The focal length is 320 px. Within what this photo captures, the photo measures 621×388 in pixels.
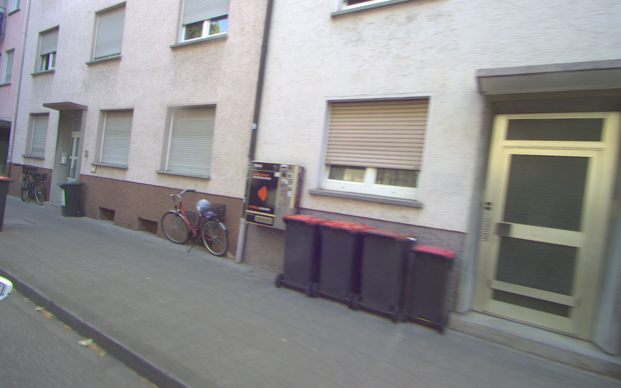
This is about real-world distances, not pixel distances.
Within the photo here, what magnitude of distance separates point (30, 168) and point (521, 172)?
13910 millimetres

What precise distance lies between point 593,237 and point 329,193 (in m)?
3.26

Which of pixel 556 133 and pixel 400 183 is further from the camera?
pixel 400 183

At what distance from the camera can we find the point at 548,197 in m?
3.82

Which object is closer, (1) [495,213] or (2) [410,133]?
(1) [495,213]

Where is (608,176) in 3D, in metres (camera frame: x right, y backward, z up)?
(3.31, -3.56, 0.28)

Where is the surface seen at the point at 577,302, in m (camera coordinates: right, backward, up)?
(2.99, -3.59, -1.08)

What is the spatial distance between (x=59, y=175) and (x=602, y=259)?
12.8 metres

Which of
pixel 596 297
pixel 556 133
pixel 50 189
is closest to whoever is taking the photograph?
pixel 596 297

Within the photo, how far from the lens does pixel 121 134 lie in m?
8.43

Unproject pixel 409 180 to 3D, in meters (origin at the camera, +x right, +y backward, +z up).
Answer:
(1.48, -4.84, 0.33)

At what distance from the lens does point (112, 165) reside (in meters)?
8.51

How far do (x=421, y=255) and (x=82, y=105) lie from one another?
10.2 m

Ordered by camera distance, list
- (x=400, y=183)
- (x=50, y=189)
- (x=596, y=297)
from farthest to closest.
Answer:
(x=50, y=189), (x=400, y=183), (x=596, y=297)

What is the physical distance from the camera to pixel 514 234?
3989mm

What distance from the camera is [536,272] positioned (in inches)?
150

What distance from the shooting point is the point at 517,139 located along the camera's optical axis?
3959mm

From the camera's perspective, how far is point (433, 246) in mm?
4190

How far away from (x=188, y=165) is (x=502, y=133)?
590 cm

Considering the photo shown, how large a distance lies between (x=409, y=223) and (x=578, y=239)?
1.87m

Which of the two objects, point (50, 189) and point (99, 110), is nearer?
point (99, 110)

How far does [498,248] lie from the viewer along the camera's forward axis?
13.3 feet

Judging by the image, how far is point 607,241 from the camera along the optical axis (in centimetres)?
350
